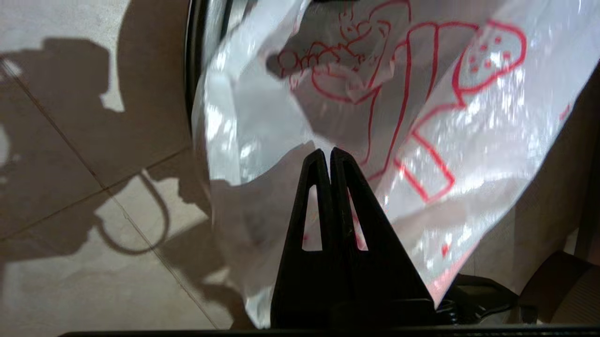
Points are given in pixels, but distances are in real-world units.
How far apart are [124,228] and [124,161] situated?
8.9 centimetres

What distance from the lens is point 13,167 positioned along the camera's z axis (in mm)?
311

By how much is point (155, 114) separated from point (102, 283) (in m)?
0.233

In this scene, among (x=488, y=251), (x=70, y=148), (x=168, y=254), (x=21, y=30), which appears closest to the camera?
(x=21, y=30)

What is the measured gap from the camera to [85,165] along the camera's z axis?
0.341 m

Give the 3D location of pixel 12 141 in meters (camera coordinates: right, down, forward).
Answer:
(-0.290, -0.032, 0.304)

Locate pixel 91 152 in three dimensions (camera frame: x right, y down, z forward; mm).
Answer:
(-235, -22, 340)

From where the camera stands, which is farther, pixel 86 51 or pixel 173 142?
pixel 173 142

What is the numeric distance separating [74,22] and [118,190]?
184 mm

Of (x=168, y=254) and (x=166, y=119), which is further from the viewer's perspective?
(x=168, y=254)

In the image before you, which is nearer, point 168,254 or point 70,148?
point 70,148

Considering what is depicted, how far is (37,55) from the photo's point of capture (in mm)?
293

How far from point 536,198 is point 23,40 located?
3.702 ft

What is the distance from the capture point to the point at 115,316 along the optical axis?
413 mm

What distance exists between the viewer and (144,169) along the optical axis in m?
0.373

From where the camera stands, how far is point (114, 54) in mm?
322

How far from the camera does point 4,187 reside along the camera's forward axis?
0.313 metres

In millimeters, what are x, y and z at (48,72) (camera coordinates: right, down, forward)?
(-252, -100, 301)

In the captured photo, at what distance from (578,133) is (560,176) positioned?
132 mm

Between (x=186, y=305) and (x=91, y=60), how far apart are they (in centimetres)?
35.6

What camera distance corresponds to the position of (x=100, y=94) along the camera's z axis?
32.7 centimetres

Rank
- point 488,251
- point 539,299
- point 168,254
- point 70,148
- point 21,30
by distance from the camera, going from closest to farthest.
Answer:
point 21,30
point 70,148
point 168,254
point 488,251
point 539,299

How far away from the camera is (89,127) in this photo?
0.332 m
